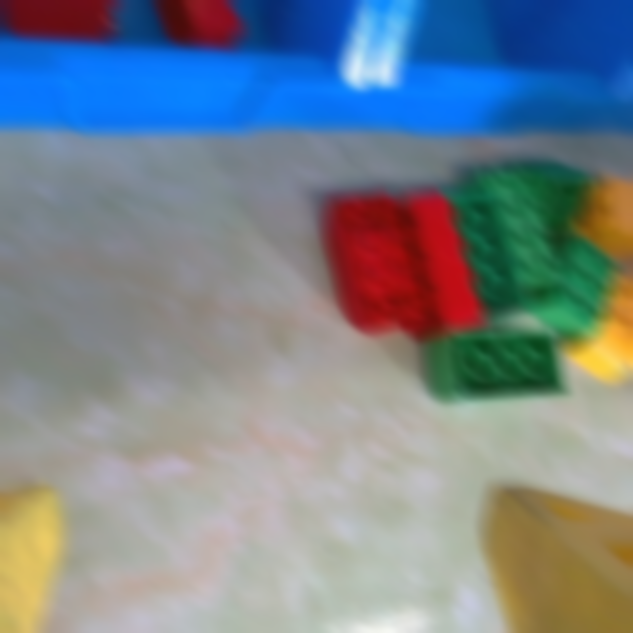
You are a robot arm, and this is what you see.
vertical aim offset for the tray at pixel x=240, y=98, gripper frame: 48 mm up
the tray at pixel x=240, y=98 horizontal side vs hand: left
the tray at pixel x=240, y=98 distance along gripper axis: 151 mm
